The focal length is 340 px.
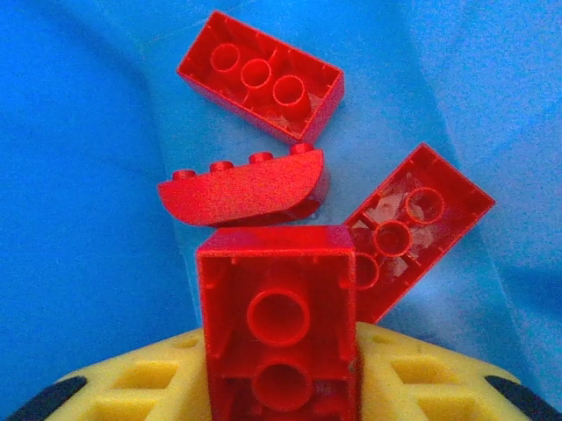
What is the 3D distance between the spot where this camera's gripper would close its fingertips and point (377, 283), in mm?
45

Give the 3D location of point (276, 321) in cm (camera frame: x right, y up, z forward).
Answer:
(-0.1, -2.4, 7.5)

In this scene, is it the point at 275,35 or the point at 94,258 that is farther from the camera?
the point at 275,35

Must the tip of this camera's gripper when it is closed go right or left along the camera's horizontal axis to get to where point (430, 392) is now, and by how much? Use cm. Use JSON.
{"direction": "right", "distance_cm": 2.5}

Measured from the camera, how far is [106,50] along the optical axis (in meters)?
0.147

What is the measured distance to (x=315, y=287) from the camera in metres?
0.078

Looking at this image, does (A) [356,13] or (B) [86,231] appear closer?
(B) [86,231]

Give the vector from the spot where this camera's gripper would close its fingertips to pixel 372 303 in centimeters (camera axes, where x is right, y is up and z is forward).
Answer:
(3.1, 0.3, 2.7)

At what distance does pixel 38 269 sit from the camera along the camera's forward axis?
8.7cm

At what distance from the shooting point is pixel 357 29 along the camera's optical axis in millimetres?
154

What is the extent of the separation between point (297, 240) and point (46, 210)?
7.2 centimetres

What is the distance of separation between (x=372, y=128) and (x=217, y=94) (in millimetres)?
67

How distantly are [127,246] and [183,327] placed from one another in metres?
0.043

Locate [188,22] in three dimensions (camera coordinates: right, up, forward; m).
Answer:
(-0.047, 0.095, 0.171)

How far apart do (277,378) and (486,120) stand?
97 millimetres

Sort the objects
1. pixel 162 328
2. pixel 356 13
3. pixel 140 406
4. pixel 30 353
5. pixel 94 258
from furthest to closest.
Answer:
pixel 356 13, pixel 162 328, pixel 94 258, pixel 30 353, pixel 140 406

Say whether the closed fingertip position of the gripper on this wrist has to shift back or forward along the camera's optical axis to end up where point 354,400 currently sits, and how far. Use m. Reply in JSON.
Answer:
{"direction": "back", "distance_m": 0.021}

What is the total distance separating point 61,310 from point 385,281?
101mm

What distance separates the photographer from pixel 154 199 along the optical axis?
0.492 feet

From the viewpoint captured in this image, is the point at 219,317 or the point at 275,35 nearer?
the point at 219,317

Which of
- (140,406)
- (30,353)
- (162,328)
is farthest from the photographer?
(162,328)

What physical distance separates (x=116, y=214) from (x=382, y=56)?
5.02 inches

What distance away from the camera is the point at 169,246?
0.493ft

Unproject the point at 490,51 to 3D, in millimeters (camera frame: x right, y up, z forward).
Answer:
(58, 44, 94)

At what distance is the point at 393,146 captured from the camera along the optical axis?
14.4 centimetres

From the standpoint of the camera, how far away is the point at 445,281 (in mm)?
133

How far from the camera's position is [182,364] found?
0.069 m
